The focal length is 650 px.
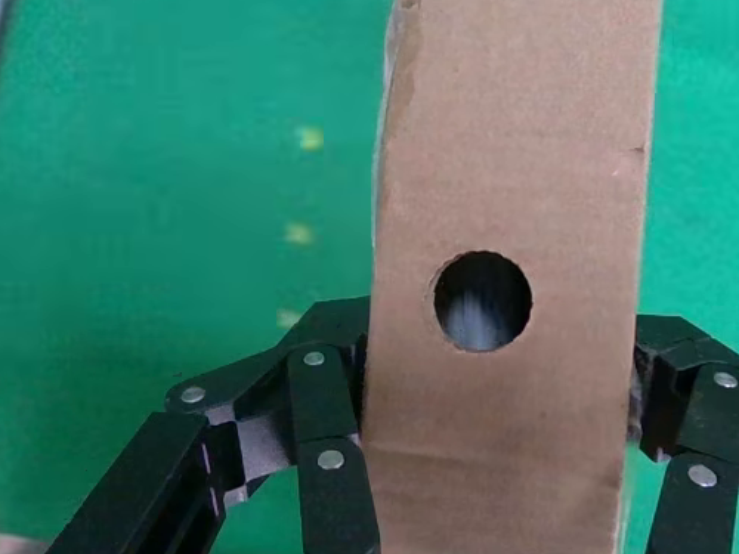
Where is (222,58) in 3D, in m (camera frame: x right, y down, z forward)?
(-0.087, -0.131, 0.394)

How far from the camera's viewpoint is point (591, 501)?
4.45 inches

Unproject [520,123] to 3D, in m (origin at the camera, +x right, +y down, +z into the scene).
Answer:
(0.027, -0.027, 0.112)

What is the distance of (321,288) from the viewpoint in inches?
15.37

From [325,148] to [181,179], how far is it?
0.087m

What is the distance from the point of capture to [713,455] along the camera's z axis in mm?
88

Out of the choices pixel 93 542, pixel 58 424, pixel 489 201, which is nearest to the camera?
pixel 93 542

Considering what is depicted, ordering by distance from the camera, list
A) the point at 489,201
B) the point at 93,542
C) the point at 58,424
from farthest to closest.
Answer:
the point at 58,424 → the point at 489,201 → the point at 93,542

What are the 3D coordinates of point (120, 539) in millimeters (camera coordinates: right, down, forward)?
(-30, 32, 82)

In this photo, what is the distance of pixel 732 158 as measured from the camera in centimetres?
40.9

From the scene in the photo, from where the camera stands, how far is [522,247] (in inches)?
4.44

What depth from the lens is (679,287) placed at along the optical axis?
40.3 cm

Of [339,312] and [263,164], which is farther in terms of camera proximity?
[263,164]

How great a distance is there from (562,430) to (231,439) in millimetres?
57

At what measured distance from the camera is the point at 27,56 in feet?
1.278

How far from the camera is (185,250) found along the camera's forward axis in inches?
15.31

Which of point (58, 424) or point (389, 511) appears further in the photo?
point (58, 424)

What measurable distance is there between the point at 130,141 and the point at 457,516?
33.7 centimetres

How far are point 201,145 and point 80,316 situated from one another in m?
0.120

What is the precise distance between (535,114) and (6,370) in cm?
36.5

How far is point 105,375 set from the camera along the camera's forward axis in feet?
1.263

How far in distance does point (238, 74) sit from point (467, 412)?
1.077 ft

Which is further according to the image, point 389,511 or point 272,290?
point 272,290
